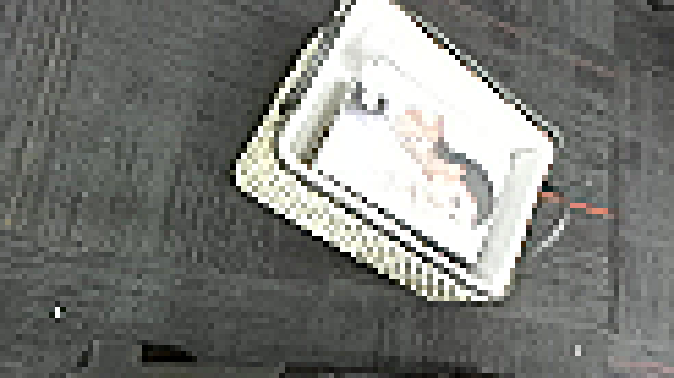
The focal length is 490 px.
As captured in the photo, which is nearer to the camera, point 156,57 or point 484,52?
point 156,57

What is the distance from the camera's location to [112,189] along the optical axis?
0.66 meters

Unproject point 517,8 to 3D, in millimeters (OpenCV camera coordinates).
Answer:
(376, -374, 1048)

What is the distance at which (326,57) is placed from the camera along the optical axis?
1.963 ft

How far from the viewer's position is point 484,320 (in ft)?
2.84

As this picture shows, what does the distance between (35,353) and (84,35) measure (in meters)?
0.42

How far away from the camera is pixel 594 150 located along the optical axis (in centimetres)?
106.6

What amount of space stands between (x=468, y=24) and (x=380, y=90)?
1.288 ft

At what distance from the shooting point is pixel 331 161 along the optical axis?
0.64 m

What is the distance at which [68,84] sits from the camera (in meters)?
0.66

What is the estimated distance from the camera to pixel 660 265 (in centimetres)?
108.5

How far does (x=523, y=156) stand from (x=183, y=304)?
56.7 cm

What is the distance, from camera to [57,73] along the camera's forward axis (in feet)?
2.15

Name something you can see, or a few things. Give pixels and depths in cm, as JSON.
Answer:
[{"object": "dark grey carpet floor", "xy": [79, 161], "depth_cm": 64.5}, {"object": "basket", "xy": [408, 150], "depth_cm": 69.2}]

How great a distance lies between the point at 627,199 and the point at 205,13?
943mm

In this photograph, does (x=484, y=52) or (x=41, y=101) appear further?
(x=484, y=52)

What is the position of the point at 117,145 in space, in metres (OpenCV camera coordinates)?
(-0.295, -0.058, 0.669)

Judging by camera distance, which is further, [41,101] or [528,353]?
[528,353]
